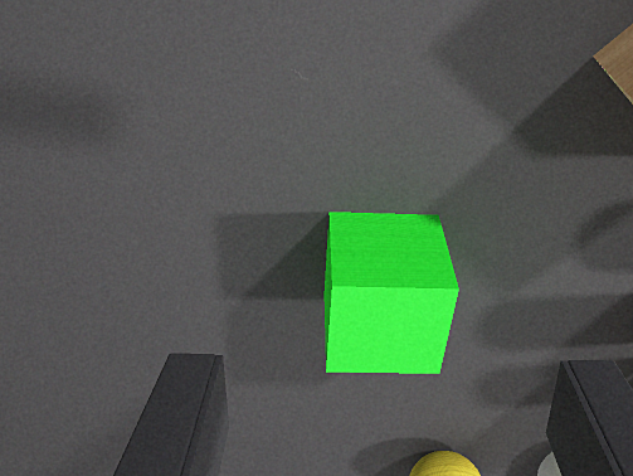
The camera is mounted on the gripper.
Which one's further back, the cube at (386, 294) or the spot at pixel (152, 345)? the spot at pixel (152, 345)
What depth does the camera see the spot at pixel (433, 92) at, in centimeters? 21.6 cm
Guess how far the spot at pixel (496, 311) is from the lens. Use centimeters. 28.0 cm
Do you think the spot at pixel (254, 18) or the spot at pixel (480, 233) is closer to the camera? the spot at pixel (254, 18)
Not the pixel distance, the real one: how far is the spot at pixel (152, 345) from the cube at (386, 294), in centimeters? 12.7 cm
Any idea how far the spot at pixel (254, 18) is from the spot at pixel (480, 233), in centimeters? 12.1 cm
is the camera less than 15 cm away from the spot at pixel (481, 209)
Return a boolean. false
